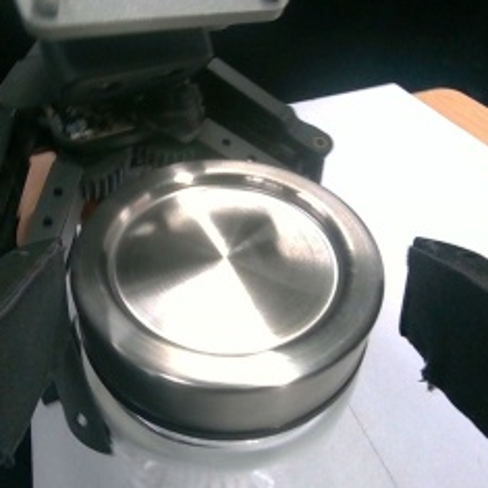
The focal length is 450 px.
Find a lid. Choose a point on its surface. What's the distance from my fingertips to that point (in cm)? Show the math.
Where the fingertips would meet: pixel (230, 264), depth ≈ 11.2 cm
Lid: pixel (227, 264), depth ≈ 11.3 cm
Ahead = object depth - fingertip depth = 11.3 - 11.2 = 0.1 cm
Right of the fingertips ≈ -0.1 cm
Down from the fingertips ≈ 0.0 cm
Distance = √(ahead² + right² + down²) = √(0.1² + (-0.1)² + 0.0²) = 0.1 cm
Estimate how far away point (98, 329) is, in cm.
9.5
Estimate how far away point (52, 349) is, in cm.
8.9
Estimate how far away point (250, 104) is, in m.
0.157
